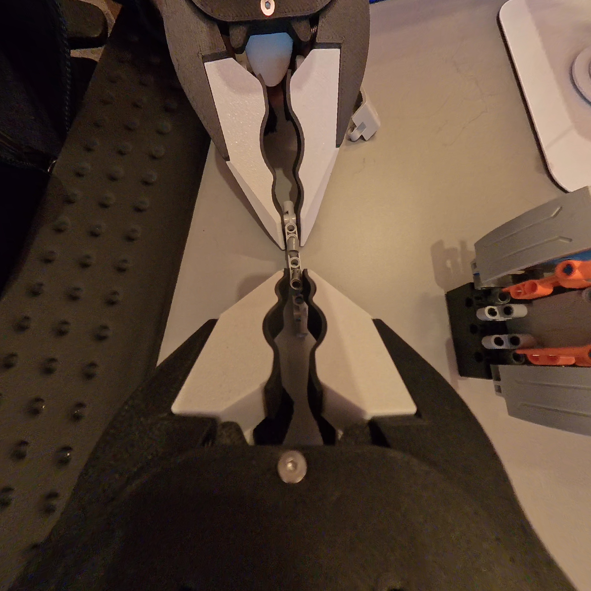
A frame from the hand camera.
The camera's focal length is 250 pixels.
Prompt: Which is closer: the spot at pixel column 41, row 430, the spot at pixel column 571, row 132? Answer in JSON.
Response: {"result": "spot at pixel column 41, row 430"}

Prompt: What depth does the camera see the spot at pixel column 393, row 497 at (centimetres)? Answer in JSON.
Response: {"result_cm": 4.5}

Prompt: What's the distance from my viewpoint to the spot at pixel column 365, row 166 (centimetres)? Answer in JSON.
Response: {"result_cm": 20.1}

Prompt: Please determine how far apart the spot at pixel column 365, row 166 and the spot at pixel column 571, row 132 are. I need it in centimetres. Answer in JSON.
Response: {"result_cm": 17.4}

